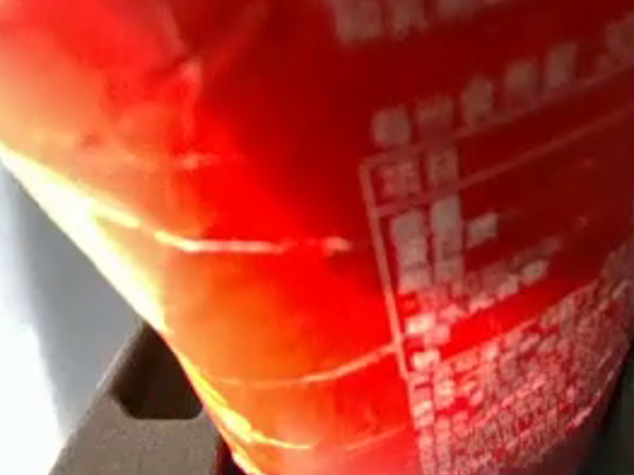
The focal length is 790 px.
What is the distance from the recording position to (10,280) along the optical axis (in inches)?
8.27

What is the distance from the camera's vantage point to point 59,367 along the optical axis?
198 millimetres

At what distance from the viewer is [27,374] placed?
0.20 m

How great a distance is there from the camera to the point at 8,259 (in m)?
0.21

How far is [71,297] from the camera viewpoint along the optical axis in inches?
8.13

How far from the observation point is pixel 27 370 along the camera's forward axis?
0.651ft

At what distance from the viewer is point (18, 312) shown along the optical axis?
206mm

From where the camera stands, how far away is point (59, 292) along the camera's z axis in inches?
8.17
